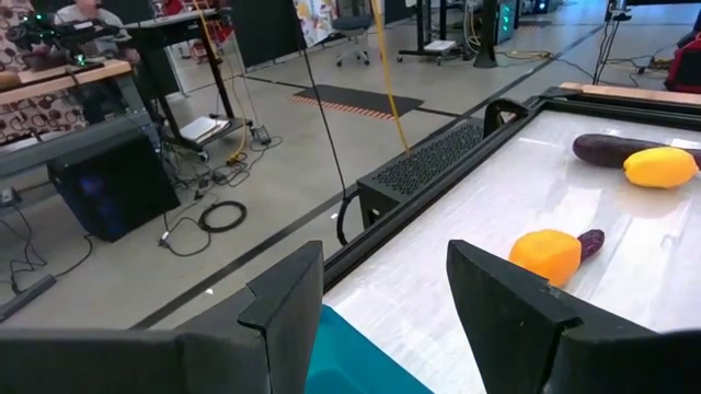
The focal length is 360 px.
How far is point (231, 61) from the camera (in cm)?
490.8
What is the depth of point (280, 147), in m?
2.828
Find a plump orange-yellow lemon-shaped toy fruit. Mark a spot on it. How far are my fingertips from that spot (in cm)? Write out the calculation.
Where the fingertips would meet: at (386, 262), depth ~ 11.0 cm
Plump orange-yellow lemon-shaped toy fruit: at (661, 167), depth ~ 41.8 cm
Forward = object depth - fingertip depth = 41.8 - 11.0 = 30.8 cm
Right of the fingertips ~ 35.7 cm
Down from the fingertips ~ -5.8 cm
Total distance = sqrt(forward**2 + right**2 + down**2) = sqrt(30.8**2 + 35.7**2 + (-5.8)**2) = 47.5 cm
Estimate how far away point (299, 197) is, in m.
2.178
